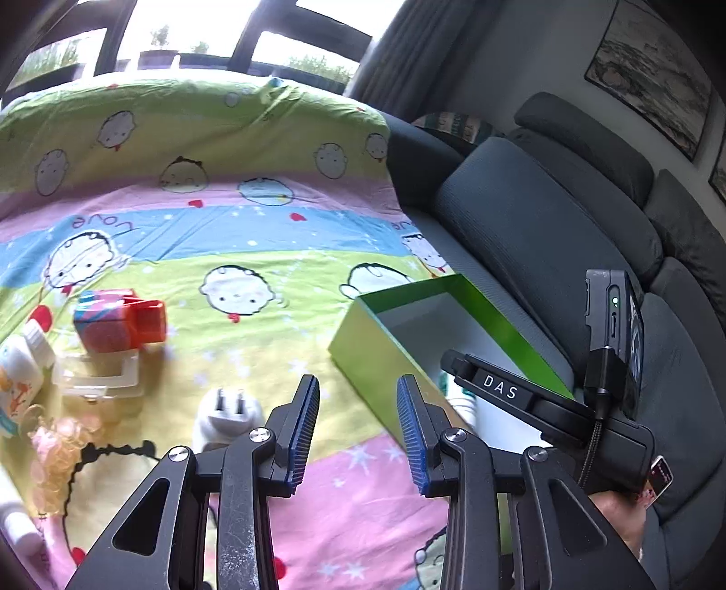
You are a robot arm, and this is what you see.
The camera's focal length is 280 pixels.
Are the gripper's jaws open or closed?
Open

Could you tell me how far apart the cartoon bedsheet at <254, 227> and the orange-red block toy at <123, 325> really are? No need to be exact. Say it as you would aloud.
Twenty-four centimetres.

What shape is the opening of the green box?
Rectangular

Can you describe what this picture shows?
A gripper with two black jaws is over a colourful cartoon-print sheet with a few small items and an open green box on it, next to a dark sofa.

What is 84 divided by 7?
12

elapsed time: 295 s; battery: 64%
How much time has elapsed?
295 s

